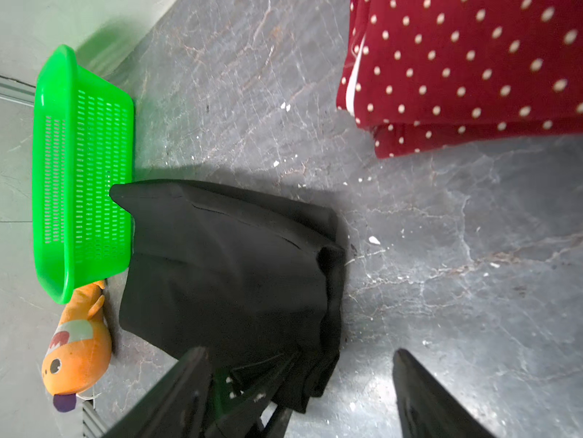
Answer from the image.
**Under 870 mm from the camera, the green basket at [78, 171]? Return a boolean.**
True

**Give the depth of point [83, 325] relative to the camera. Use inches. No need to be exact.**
19 in.

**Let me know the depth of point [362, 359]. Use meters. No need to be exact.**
0.20 m.

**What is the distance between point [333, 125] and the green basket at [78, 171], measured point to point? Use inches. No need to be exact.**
15 in.

